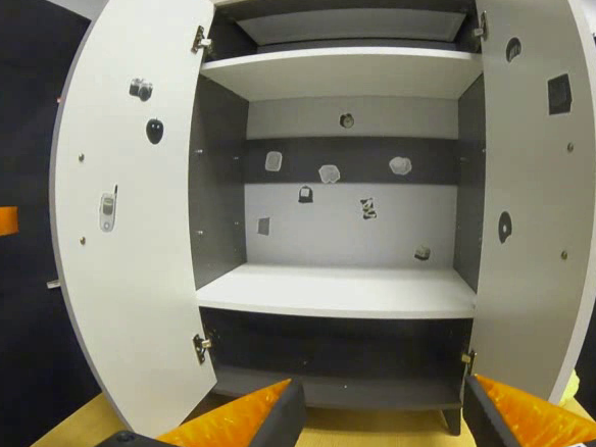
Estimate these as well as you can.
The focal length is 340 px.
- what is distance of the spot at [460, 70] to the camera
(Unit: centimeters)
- approximately 45.3 cm
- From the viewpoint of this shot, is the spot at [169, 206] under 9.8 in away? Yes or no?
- no
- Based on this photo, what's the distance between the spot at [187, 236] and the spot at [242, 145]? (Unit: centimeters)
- approximately 32.8 cm
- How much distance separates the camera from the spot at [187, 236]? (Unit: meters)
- approximately 0.507 m
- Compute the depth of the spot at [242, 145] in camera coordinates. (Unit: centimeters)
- approximately 74.1 cm
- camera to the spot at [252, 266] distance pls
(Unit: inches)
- approximately 29.3 in
